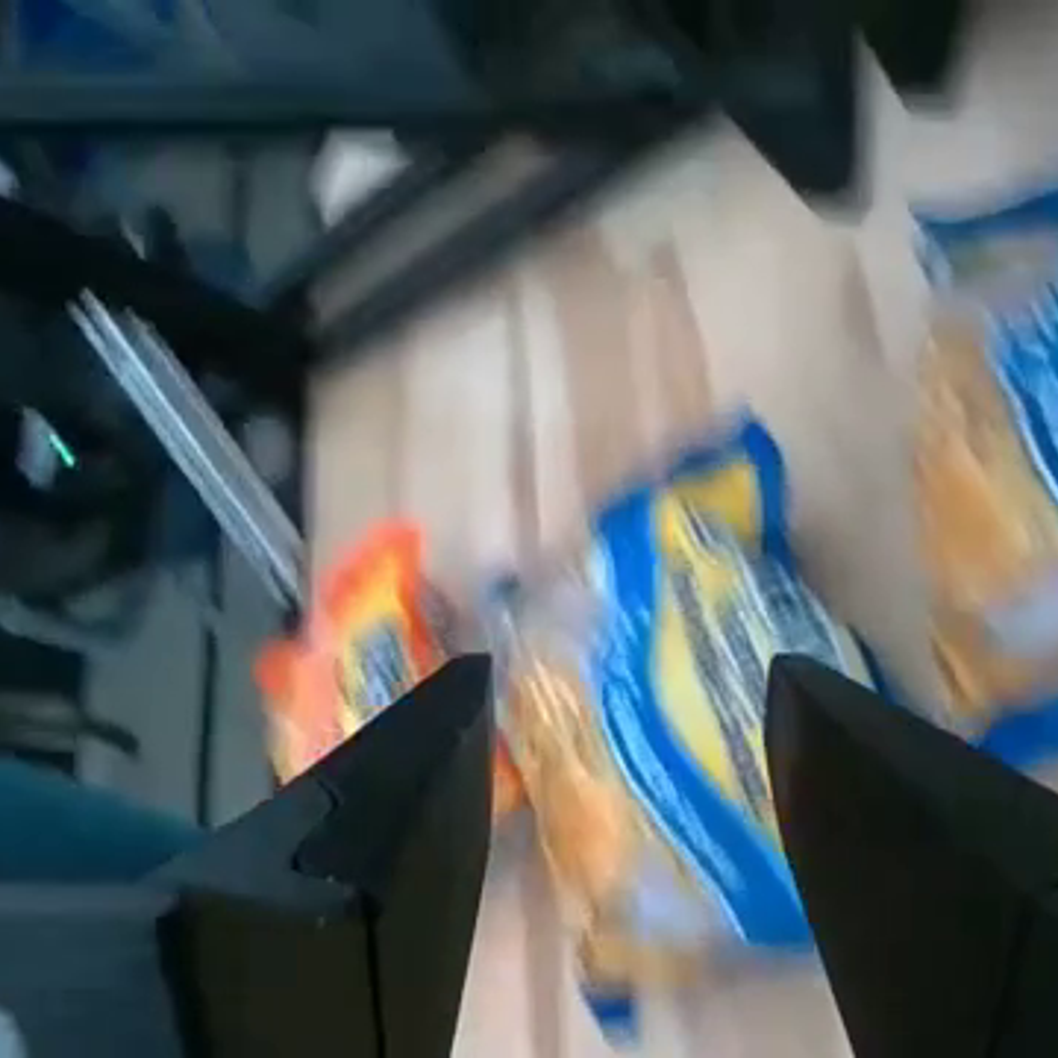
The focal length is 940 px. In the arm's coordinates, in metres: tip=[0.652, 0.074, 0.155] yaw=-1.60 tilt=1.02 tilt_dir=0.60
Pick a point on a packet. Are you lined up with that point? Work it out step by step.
Packet: pixel (645, 636)
Spot straight below the gripper: (1048, 802)
Gap right in the picture: about -0.078 m
Gap up in the picture: about 0.046 m
Picture right, in the arm's axes = (cos(yaw), sin(yaw)) = (cos(-1.60), sin(-1.60)) = (-0.029, -1.000)
Picture up, in the arm's axes = (-sin(yaw), cos(yaw)) = (1.000, -0.029)
Move = gap right * picture right + gap up * picture up = -0.078 * (-0.029, -1.000) + 0.046 * (1.000, -0.029) = (0.048, 0.077) m
Target = tip + move = (0.652, 0.074) + (0.048, 0.077) = (0.700, 0.151) m
Length of the move = sqrt(0.048^2 + 0.077^2) = 0.091 m
Lined up (within 0.02 m)? 0.091 >= 0.02, so no
